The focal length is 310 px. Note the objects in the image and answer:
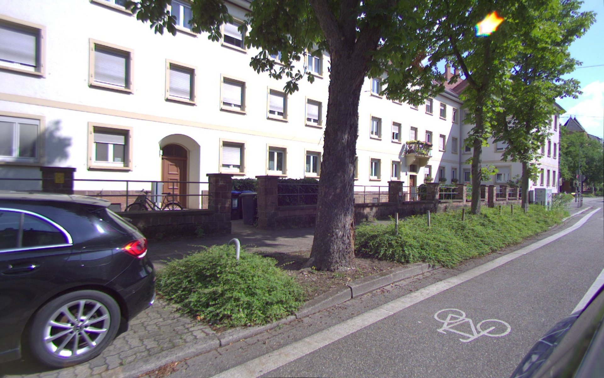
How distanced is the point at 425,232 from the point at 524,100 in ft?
32.9

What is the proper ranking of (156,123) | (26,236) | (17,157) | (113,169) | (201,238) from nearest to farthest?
(26,236) → (201,238) → (17,157) → (113,169) → (156,123)

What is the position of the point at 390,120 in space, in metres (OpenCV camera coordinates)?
(7.20, -4.82, 24.21)

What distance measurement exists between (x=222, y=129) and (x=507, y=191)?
2220 cm

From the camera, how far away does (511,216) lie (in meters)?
10.9

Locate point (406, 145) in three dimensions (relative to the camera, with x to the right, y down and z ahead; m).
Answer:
(8.91, -3.16, 25.70)

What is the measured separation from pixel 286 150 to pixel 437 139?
18.0 meters

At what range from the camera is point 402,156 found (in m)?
25.3

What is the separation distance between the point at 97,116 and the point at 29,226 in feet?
36.3

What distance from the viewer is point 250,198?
10605 millimetres

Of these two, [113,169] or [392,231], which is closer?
[392,231]

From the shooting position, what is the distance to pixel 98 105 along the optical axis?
11.8 metres

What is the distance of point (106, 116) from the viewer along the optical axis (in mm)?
11963

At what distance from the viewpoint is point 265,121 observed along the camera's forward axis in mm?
16716

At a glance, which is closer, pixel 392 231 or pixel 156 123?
pixel 392 231

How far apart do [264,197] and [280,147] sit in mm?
8285

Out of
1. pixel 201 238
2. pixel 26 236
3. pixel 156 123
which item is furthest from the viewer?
pixel 156 123

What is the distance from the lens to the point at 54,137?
10991mm

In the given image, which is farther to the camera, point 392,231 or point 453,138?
point 453,138

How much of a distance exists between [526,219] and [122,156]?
1536cm

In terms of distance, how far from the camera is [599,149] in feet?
232

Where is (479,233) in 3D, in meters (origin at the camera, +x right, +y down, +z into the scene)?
(4.81, 1.23, 8.29)

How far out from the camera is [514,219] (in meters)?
10.4
